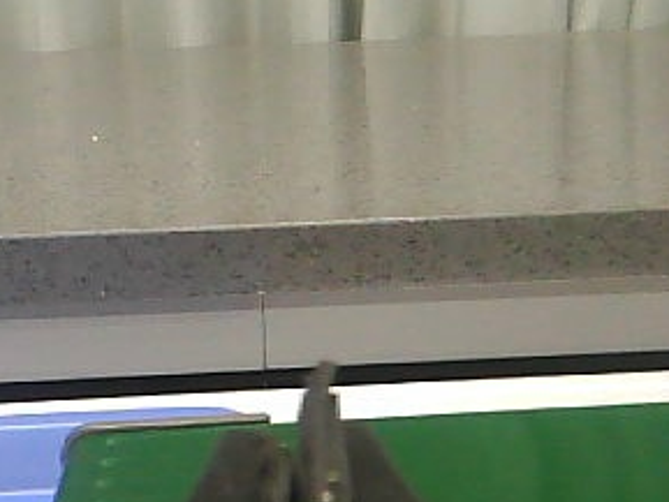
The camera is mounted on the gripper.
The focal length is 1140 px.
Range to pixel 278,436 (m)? About 0.405 metres.
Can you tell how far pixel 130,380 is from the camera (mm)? About 607 millimetres.
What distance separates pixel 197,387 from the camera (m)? About 0.611 metres.
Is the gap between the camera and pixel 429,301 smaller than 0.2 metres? Nope.
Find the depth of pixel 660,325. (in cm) About 61.9 centimetres.
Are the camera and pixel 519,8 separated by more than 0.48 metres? Yep.
